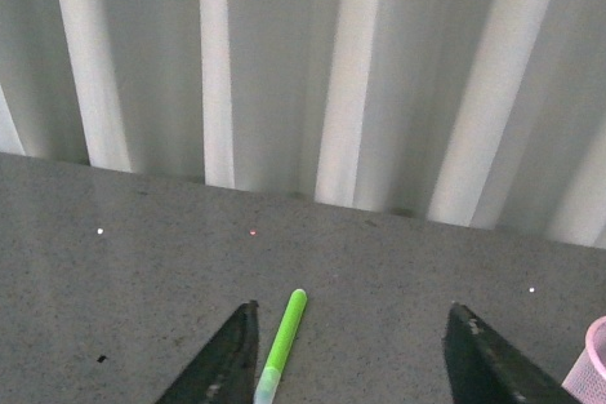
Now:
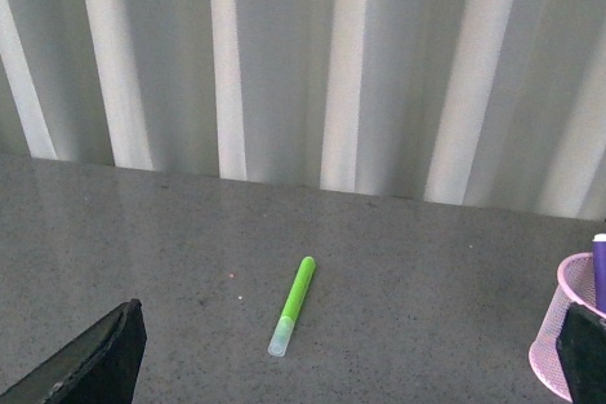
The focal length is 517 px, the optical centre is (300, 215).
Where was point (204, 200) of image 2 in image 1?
[186, 211]
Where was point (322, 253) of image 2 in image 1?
[315, 283]
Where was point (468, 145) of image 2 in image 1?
[481, 163]
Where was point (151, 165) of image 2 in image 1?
[129, 167]
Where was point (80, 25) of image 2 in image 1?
[50, 7]
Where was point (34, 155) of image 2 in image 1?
out of view
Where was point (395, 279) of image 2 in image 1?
[395, 318]
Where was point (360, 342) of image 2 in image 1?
[354, 399]
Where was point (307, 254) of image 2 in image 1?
[298, 285]
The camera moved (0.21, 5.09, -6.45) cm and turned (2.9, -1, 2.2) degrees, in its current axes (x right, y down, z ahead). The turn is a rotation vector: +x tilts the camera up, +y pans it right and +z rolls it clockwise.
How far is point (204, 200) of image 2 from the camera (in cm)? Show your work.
Match in image 1: (186, 211)
Lens distortion: small
Without the rotation = (186, 211) rotated by (-2.9, 1, -2.2) degrees = (196, 241)
Parallax in y = 241 - 200 = 41 px
Pixels from centre = 241 - 215 = 26 px
Depth = (focal length · move down - pixels from centre · move ahead) / parallax = (517 · 5.09 - 26 · (-6.45)) / 41 = (2631.53 - (-167.7)) / 41 = 2799.23 / 41 = 68.3 cm
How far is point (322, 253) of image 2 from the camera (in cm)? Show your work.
Match in image 1: (315, 283)
Lens distortion: small
Without the rotation = (315, 283) rotated by (-2.9, 1, -2.2) degrees = (327, 309)
Parallax in y = 309 - 253 = 56 px
Pixels from centre = 309 - 215 = 94 px
Depth = (focal length · move down - pixels from centre · move ahead) / parallax = (517 · 5.09 - 94 · (-6.45)) / 56 = (2631.53 - (-606.3)) / 56 = 3237.83 / 56 = 57.8 cm
